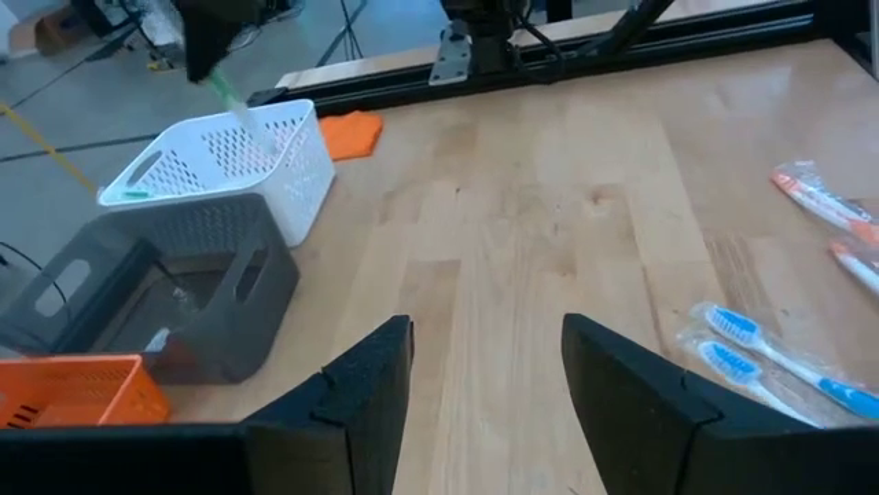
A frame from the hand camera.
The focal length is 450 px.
### Compute the x-y correction (gripper frame, no approach) needed to point the gripper at the basket seen at 80,391.
Aiming the tool tip at the basket seen at 80,391 without moving forward requires 29.4 cm left and 16.4 cm down.

### Are my finger tips less than 50 cm off from the blue handle?
Yes.

### Distance of the toothbrush seen at 731,323 from the gripper fingertips?
Measured at the fingertips, my distance to the toothbrush seen at 731,323 is 24.0 cm.

